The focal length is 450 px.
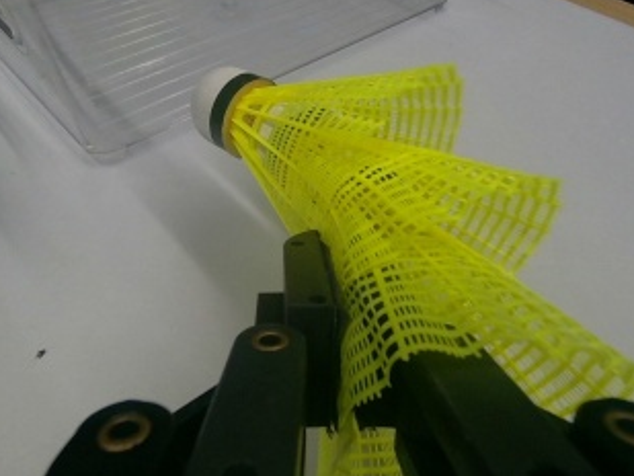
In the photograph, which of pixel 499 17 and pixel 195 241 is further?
pixel 499 17

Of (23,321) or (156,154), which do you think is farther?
(156,154)

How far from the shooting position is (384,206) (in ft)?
0.313

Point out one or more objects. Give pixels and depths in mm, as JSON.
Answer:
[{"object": "shuttlecock", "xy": [413, 230], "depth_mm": 93}]

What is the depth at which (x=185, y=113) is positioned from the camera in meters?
0.203

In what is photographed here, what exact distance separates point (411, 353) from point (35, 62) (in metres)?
0.238

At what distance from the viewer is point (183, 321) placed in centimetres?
14.0

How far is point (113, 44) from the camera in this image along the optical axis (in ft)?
0.767

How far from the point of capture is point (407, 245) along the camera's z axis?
3.53 inches

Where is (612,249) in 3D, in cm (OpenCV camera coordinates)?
(11.6, 0.4, 18.1)

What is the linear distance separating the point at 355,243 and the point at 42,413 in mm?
100

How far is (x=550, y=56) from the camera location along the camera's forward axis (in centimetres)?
27.5

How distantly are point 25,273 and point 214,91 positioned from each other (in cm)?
9.0

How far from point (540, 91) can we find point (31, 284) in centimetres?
25.9

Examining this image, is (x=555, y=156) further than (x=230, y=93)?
Yes

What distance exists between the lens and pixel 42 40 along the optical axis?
22.9 cm

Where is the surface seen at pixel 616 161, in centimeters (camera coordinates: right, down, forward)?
(14.1, -3.6, 21.8)

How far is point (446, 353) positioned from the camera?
6.9 centimetres
